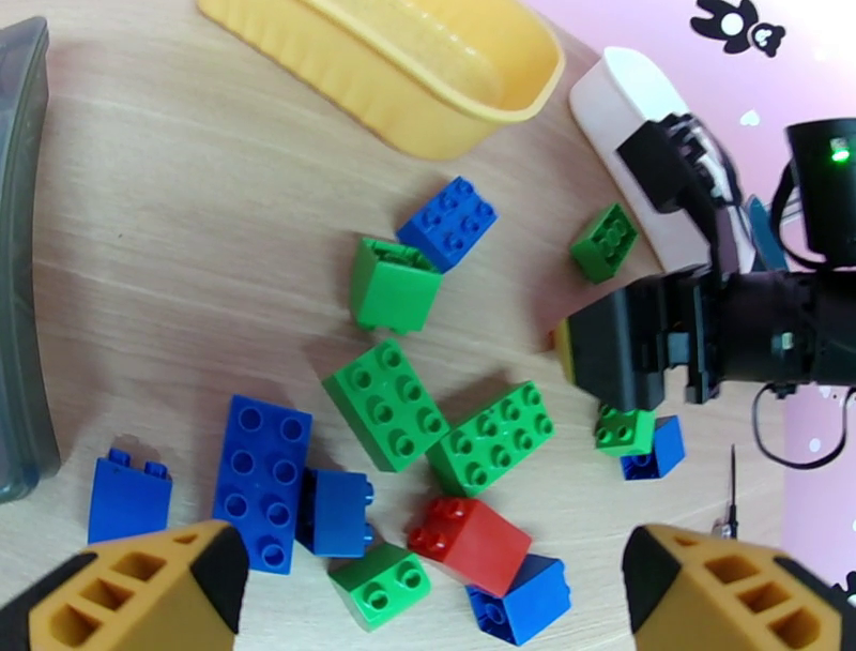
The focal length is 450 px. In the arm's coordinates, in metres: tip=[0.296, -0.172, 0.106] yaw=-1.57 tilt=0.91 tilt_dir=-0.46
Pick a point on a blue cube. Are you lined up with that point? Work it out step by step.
Blue cube: at (536, 600)
Spot straight below the gripper: (339, 522)
Gap right in the image ≈ 0.094 m
Gap up in the image ≈ -0.045 m
Image right, in the arm's axes = (cos(yaw), sin(yaw)) = (cos(-1.57), sin(-1.57)) = (0.001, -1.000)
Image up, in the arm's axes = (-sin(yaw), cos(yaw)) = (1.000, 0.001)
Move = gap right × image right + gap up × image up = 0.094 × (0.001, -1.000) + (-0.045) × (1.000, 0.001) = (-0.045, -0.094) m
Goal = tip + move = (0.296, -0.172) + (-0.045, -0.094) = (0.251, -0.266) m
Length of the move = √((-0.045)² + (-0.094)²) = 0.104 m
Lined up (within 0.02 m)? 0.104 ≥ 0.02, so no
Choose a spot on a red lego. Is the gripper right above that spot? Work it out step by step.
Red lego: at (461, 534)
Spot straight below the gripper: (339, 522)
Gap right in the image ≈ 0.051 m
Gap up in the image ≈ -0.007 m
Image right, in the arm's axes = (cos(yaw), sin(yaw)) = (cos(-1.57), sin(-1.57)) = (0.001, -1.000)
Image up, in the arm's axes = (-sin(yaw), cos(yaw)) = (1.000, 0.001)
Move = gap right × image right + gap up × image up = 0.051 × (0.001, -1.000) + (-0.007) × (1.000, 0.001) = (-0.007, -0.051) m
Goal = tip + move = (0.296, -0.172) + (-0.007, -0.051) = (0.289, -0.223) m
Length of the move = √((-0.007)² + (-0.051)²) = 0.051 m
Lined up (within 0.02 m)? 0.051 ≥ 0.02, so no
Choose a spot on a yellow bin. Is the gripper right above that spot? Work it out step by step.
Yellow bin: at (417, 69)
Spot straight below the gripper: (339, 522)
Gap right in the image ≈ 0.006 m
Gap up in the image ≈ 0.183 m
Image right, in the arm's axes = (cos(yaw), sin(yaw)) = (cos(-1.57), sin(-1.57)) = (0.001, -1.000)
Image up, in the arm's axes = (-sin(yaw), cos(yaw)) = (1.000, 0.001)
Move = gap right × image right + gap up × image up = 0.006 × (0.001, -1.000) + 0.183 × (1.000, 0.001) = (0.183, -0.006) m
Goal = tip + move = (0.296, -0.172) + (0.183, -0.006) = (0.479, -0.178) m
Length of the move = √(0.183² + (-0.006)²) = 0.183 m
Lined up (within 0.02 m)? 0.183 ≥ 0.02, so no
